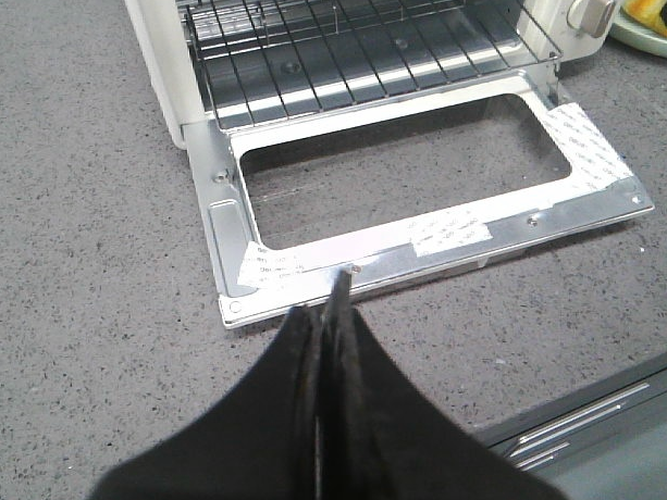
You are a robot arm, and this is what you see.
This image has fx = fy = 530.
- Taking depth into account, what's the distance between pixel (11, 78) and pixel (412, 233)?
- 394 millimeters
- Between pixel (11, 78) and pixel (12, 407), which is at greater depth?
- Pixel (11, 78)
- Pixel (330, 195) — depth?
- 399 millimeters
- Please report the distance between the lens and pixel (412, 233).
- 337 millimeters
